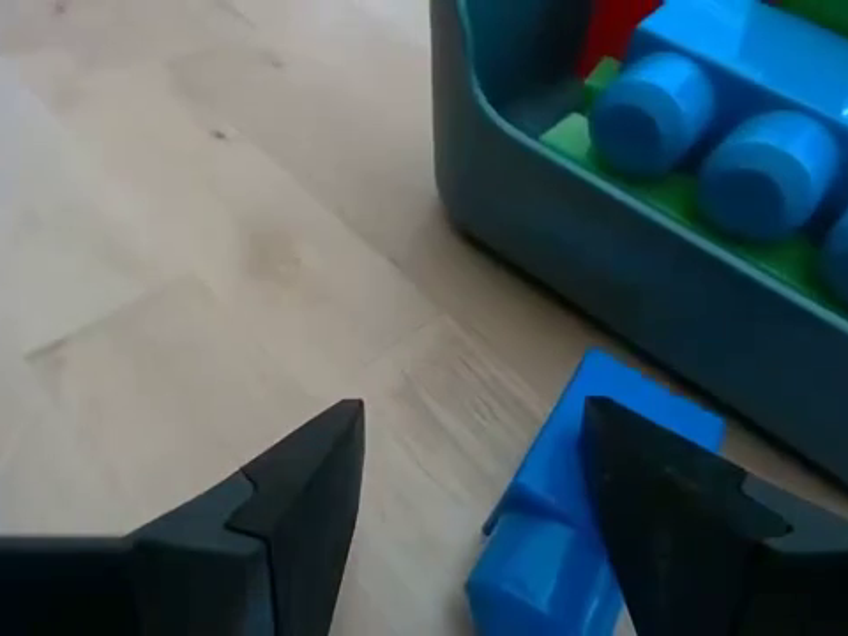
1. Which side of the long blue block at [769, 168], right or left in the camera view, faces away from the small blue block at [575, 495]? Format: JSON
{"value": "right"}
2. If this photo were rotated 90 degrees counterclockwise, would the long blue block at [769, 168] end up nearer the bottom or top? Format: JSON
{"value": "top"}
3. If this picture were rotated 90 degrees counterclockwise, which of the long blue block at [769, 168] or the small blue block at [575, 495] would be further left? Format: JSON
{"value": "the long blue block"}
